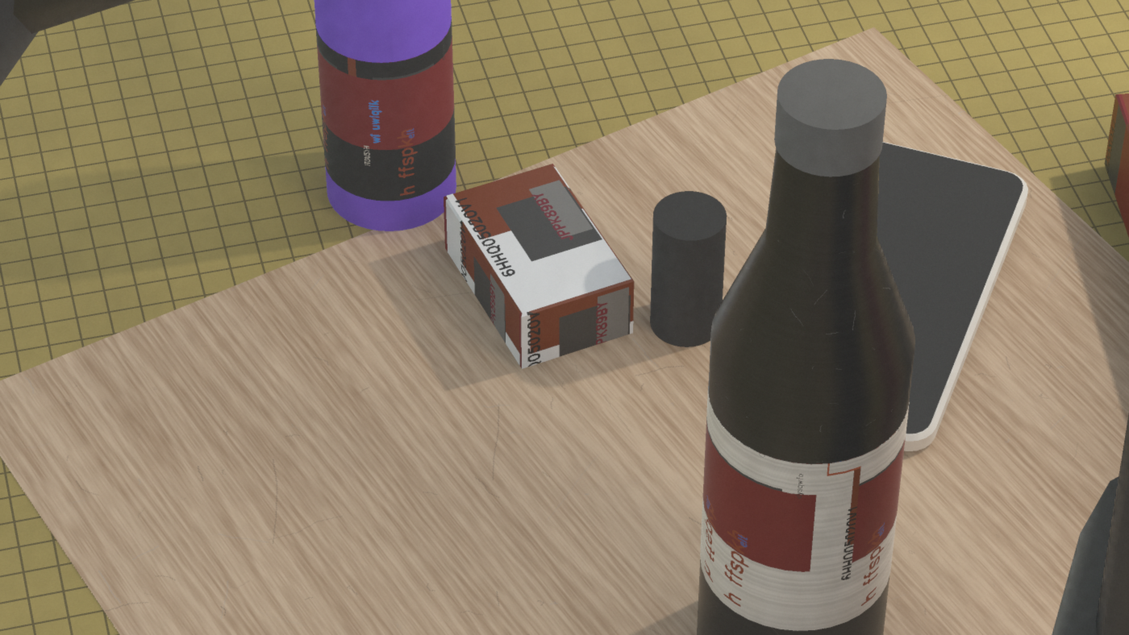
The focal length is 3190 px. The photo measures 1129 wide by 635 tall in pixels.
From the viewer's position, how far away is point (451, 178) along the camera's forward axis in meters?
1.176

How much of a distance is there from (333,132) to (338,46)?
44 mm

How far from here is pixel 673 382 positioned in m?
1.117

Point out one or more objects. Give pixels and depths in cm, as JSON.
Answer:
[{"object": "cylinder", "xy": [687, 267], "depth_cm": 110.2}]

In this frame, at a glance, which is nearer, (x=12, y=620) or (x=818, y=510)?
(x=818, y=510)

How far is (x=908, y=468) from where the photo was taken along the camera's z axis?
42.82 inches

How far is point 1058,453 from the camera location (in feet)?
3.586

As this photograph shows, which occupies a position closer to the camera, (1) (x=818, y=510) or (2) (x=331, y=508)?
(1) (x=818, y=510)

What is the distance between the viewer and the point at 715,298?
1119 millimetres

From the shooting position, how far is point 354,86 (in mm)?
1127

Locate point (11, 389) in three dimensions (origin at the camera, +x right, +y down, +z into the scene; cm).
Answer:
(-19.3, 2.5, 111.4)

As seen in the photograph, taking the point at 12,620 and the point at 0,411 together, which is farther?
the point at 0,411

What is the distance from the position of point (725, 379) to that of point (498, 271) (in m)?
0.204

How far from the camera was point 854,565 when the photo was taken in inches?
38.14

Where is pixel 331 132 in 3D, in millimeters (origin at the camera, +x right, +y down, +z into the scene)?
(-84, -67, 1153)

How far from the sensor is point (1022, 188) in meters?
1.178

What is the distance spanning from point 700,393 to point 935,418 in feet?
0.270

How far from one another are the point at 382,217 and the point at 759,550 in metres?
0.263
